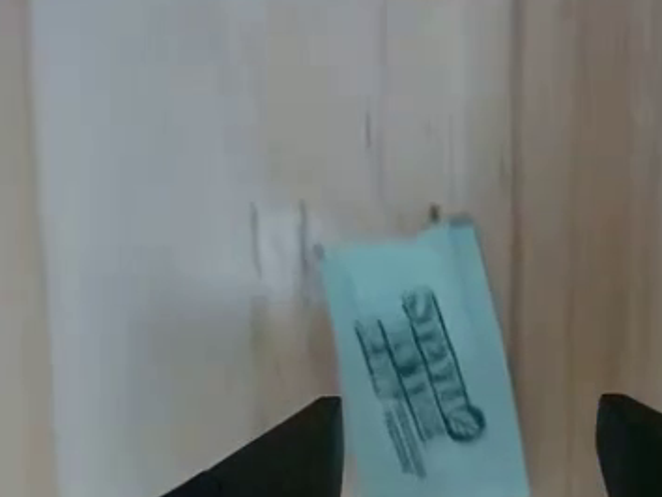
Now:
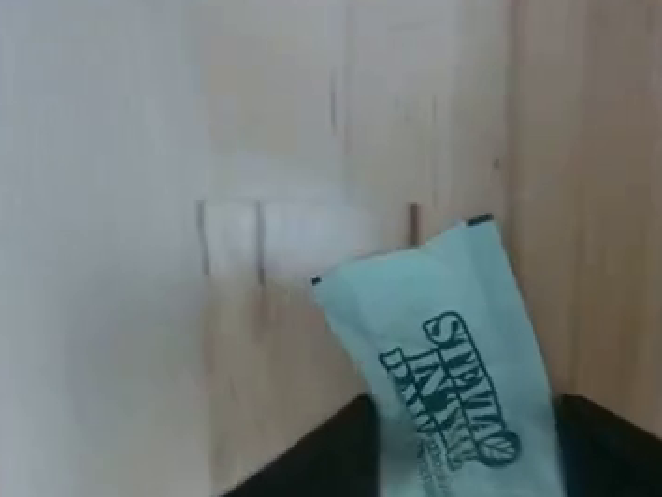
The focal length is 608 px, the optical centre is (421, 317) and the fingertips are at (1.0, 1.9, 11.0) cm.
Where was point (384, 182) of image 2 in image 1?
[411, 187]
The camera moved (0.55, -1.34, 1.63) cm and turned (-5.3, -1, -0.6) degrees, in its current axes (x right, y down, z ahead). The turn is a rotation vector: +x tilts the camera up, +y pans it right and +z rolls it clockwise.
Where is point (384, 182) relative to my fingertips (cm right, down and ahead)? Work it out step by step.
Same point in image 1: (411, 187)
Lens distortion: small
Corrected for the turn = (411, 187) rotated by (5.3, 1, 0.6) degrees = (423, 127)
Disparity in y = 127 - 182 = -55 px
Pixels from centre = 127 - 317 = -190 px
Depth = (focal length * move down - pixels from centre * move ahead) / disparity = (608 * (-1.34) - (-190) * 1.63) / (-55) = (-814.72 - (-309.7)) / (-55) = -505.02 / (-55) = 9.2 cm
Right of the camera = (x - centre x) * depth / focal length = (384 - 421) * 9.2 / 608 = -0.6 cm
Down from the camera = (y - centre y) * depth / focal length = (182 - 317) * 9.2 / 608 = -2.0 cm
Offset = (right, down, depth) - fingertips = (-0.6, -2.0, 9.2) - (1.0, 1.9, 11.0) = (-1.6, -3.9, -1.8) cm
If I closed now, would that point be between the fingertips? no
